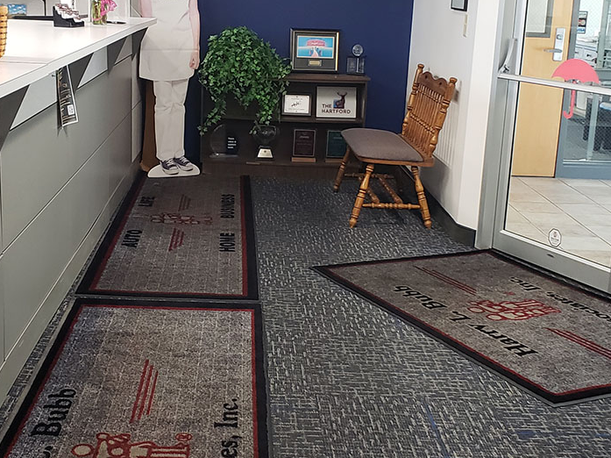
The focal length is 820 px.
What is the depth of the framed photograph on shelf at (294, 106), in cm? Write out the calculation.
Opposite edges: (282, 105), (310, 105)
Real span ≈ 21.0 cm
Span in pixels = 310 - 282 = 28 px
Distance = focal length * real span / span in pixels = 820 * 21.0 / 28 = 615.0 cm
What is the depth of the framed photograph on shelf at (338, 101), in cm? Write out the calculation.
Opposite edges: (316, 103), (357, 103)
Real span ≈ 30.5 cm
Span in pixels = 357 - 316 = 41 px
Distance = focal length * real span / span in pixels = 820 * 30.5 / 41 = 610.0 cm
